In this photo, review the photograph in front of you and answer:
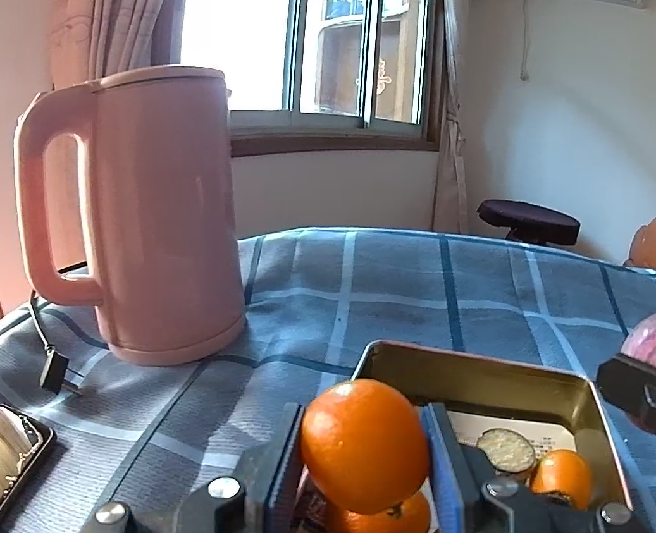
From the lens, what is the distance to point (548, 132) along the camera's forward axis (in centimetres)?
209.7

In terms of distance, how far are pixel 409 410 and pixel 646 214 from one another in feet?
8.57

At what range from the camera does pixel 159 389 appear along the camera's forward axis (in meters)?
0.25

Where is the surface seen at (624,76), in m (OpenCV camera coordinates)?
(1.762, -1.269, 1.658)

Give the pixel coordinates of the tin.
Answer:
(476, 371)

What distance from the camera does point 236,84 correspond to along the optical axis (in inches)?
47.88

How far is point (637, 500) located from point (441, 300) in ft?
0.83

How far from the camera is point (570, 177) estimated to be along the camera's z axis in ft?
6.85

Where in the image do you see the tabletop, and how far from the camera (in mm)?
(407, 295), 367 mm

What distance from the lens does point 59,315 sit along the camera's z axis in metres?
0.30

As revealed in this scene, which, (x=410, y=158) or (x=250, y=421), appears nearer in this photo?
(x=250, y=421)

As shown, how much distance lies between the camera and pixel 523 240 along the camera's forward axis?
1915 millimetres

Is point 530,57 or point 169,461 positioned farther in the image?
point 530,57

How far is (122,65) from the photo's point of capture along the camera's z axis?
0.70 meters

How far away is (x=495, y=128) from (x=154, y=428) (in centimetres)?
264.7

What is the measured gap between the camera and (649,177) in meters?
1.73

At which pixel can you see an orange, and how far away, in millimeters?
[365, 447], 89 millimeters

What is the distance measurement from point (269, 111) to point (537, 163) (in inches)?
70.79

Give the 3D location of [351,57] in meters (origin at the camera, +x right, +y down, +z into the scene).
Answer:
(0.089, -0.999, 1.649)

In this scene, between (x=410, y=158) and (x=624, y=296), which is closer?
(x=624, y=296)
